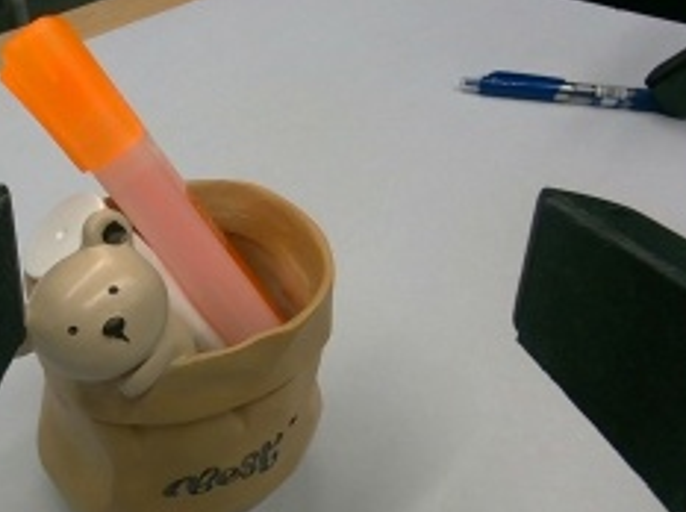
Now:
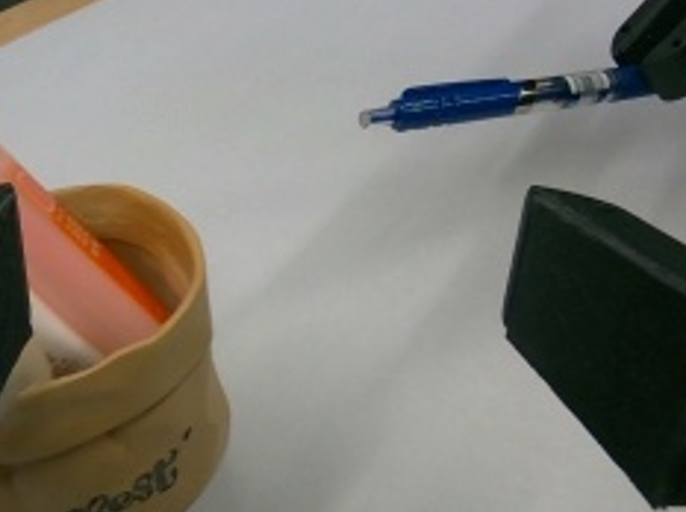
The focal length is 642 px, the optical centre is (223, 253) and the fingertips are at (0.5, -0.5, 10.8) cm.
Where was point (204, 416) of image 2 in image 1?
[307, 406]
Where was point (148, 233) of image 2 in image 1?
[270, 230]
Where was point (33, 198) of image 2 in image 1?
[179, 187]
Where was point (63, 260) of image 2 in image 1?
[198, 248]
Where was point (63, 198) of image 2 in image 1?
[195, 190]
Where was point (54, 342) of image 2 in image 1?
[188, 322]
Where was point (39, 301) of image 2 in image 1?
[175, 284]
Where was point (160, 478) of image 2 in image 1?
[263, 458]
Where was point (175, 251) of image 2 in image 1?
[295, 249]
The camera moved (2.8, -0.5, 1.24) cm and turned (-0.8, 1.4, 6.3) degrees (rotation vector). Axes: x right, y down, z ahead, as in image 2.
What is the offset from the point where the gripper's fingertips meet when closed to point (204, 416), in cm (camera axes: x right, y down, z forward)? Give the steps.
In image 1: (307, 406)
Lens distortion: small
Corrected for the turn = (307, 406) rotated by (0.8, -1.4, -6.3) degrees = (307, 387)
Shift in x = 307 - 204 = 103 px
Pixels from centre = 307 - 223 = 84 px
Depth = (focal length * move right - pixels from centre * move ahead) / shift = (642 * 2.8 - 84 * 1.24) / 103 = (1797.6 - 104.16) / 103 = 1693.44 / 103 = 16.4 cm
Right of the camera = (x - centre x) * depth / focal length = (204 - 223) * 16.4 / 642 = -0.5 cm
Down from the camera = (y - centre y) * depth / focal length = (416 - 253) * 16.4 / 642 = 4.2 cm
Offset = (right, down, depth) - fingertips = (-0.5, 4.2, 16.4) - (0.5, -0.5, 10.8) = (-1.0, 4.7, 5.6) cm
Would closing now pinch that exact spot? no
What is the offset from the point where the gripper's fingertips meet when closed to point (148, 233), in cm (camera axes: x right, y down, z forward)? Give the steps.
In image 1: (270, 230)
Lens distortion: small
Corrected for the turn = (270, 230) rotated by (0.8, -1.4, -6.3) degrees = (251, 217)
Shift in x = 251 - 148 = 103 px
Pixels from centre = 251 - 223 = 28 px
Depth = (focal length * move right - pixels from centre * move ahead) / shift = (642 * 2.8 - 28 * 1.24) / 103 = (1797.6 - 34.72) / 103 = 1762.88 / 103 = 17.1 cm
Right of the camera = (x - centre x) * depth / focal length = (148 - 223) * 17.1 / 642 = -2.0 cm
Down from the camera = (y - centre y) * depth / focal length = (233 - 253) * 17.1 / 642 = -0.5 cm
Offset = (right, down, depth) - fingertips = (-2.0, -0.5, 17.1) - (0.5, -0.5, 10.8) = (-2.5, 0.0, 6.3) cm
Would closing now pinch that exact spot? no
